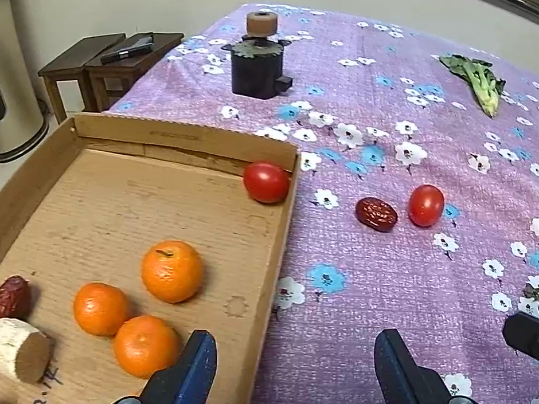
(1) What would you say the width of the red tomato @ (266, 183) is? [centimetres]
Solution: 3.4 centimetres
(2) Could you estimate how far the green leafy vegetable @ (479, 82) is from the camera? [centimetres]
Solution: 42.9 centimetres
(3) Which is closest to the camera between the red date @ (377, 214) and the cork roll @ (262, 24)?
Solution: the red date
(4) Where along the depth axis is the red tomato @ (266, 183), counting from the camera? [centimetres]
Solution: 24.4 centimetres
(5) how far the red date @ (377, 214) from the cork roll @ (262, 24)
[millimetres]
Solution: 232 millimetres
